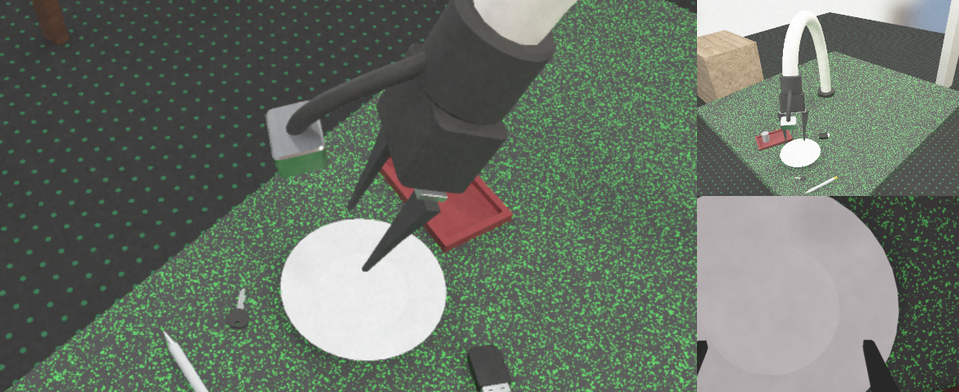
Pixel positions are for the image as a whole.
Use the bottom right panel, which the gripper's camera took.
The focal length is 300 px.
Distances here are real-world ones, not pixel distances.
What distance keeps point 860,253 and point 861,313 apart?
0.036 meters

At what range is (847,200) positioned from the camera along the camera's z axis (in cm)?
17.2

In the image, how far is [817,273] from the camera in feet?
0.579

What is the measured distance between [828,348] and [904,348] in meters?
0.050

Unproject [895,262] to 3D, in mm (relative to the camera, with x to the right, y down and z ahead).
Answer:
(41, -19, 184)

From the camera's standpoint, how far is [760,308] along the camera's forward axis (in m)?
0.178

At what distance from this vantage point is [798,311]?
0.181m

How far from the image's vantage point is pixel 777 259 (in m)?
0.172

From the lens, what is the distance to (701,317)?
0.176 m

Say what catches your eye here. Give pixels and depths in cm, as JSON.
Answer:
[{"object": "plate", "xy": [766, 302], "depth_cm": 17.8}]

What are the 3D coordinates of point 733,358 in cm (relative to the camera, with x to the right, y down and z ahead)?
(-5.9, 4.0, 18.4)

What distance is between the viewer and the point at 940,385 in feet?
0.678

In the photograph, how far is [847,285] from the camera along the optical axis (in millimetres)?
176
